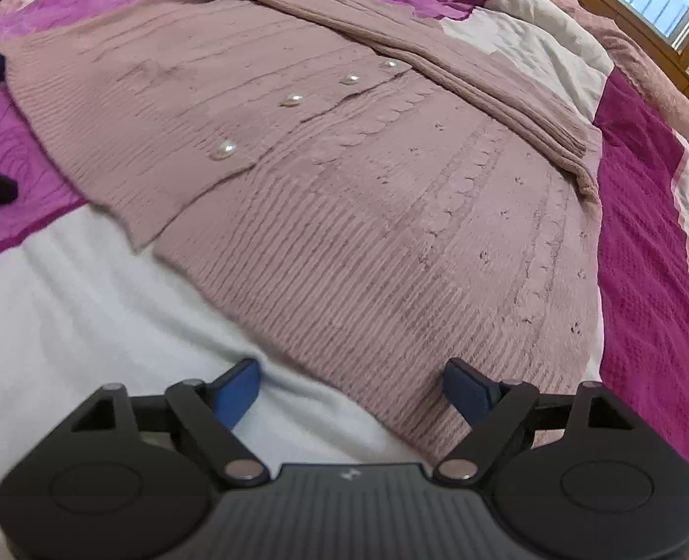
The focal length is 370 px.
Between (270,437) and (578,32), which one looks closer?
(270,437)

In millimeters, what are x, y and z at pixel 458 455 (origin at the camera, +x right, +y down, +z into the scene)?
(21, 33, 60)

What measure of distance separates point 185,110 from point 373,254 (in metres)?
0.141

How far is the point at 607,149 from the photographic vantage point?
1.296 feet

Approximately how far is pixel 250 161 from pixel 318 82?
106 mm

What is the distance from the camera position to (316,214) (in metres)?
0.169

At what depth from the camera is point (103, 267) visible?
13.9 cm

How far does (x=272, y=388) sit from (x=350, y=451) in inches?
1.53

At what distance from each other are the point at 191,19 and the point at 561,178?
0.359 m

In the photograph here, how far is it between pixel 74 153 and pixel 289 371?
169 mm

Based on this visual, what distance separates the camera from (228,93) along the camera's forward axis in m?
0.203

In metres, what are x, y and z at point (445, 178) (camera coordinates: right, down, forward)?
(0.062, -0.062, 0.212)

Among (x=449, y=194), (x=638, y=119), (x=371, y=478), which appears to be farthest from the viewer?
(x=638, y=119)

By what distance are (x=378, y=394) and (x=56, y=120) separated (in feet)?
0.790

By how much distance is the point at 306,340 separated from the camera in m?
0.144

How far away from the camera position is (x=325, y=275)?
156mm

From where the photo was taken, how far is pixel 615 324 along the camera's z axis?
20.5 centimetres

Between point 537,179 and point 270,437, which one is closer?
point 270,437

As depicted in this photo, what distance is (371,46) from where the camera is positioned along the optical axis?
1.006ft

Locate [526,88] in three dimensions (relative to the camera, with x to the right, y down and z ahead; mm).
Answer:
(199, -210, 326)

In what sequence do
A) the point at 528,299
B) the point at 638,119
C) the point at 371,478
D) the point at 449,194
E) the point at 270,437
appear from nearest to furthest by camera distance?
the point at 371,478, the point at 270,437, the point at 528,299, the point at 449,194, the point at 638,119

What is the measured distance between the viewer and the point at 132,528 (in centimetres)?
3.8

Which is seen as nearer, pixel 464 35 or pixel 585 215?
pixel 585 215
